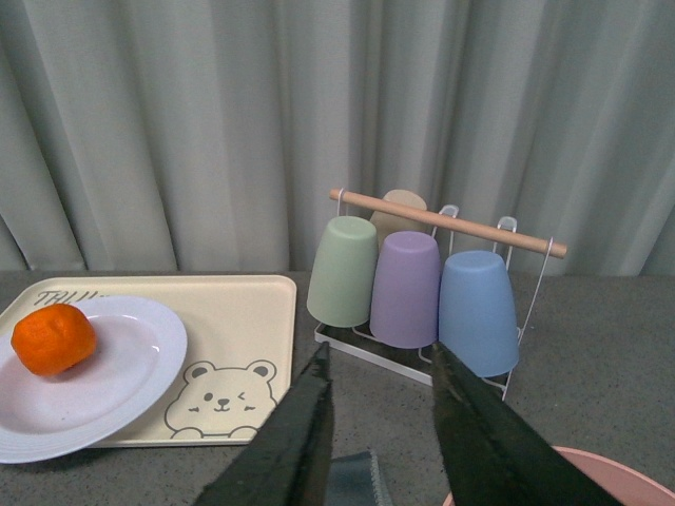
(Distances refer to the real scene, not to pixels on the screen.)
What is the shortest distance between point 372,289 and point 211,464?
0.754ft

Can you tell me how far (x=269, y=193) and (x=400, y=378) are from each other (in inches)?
12.18

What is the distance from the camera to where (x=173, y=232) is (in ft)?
2.09

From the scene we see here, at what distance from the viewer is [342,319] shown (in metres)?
0.46

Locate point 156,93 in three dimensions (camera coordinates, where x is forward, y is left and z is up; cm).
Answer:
(52.4, 22.8, 20.8)

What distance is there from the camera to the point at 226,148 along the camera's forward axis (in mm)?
541

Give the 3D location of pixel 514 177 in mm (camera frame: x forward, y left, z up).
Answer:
(607, -255, 117)

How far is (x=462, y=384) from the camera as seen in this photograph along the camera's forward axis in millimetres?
83

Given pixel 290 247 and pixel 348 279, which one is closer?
pixel 348 279

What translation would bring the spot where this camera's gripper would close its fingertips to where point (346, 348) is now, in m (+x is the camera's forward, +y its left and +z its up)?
(0.410, -0.002, -0.087)

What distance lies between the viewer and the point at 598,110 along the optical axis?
53.6 cm

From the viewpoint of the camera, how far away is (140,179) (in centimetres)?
56.8

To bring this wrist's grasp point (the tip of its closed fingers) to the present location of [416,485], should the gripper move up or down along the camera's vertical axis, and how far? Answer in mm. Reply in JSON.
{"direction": "down", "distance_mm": 180}

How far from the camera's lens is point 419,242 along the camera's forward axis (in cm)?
41.3

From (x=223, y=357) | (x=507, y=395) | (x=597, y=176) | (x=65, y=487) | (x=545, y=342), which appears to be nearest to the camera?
(x=65, y=487)

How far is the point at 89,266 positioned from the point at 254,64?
42.3 cm

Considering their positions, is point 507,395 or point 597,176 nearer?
point 507,395

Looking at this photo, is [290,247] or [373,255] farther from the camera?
[290,247]

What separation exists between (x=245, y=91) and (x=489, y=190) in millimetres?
360

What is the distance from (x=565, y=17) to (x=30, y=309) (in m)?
0.80

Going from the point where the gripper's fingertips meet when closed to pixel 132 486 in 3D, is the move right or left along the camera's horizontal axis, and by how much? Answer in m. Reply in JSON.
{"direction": "left", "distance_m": 0.191}

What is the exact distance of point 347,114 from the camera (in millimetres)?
540

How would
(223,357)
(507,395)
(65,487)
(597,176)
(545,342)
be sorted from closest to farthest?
(65,487) < (507,395) < (223,357) < (545,342) < (597,176)

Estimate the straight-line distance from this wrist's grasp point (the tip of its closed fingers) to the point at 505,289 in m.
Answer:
0.32

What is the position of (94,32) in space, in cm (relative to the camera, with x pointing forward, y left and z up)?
(46.3, 27.2, 25.2)

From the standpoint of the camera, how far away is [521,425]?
0.07m

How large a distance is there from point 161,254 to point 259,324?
213 mm
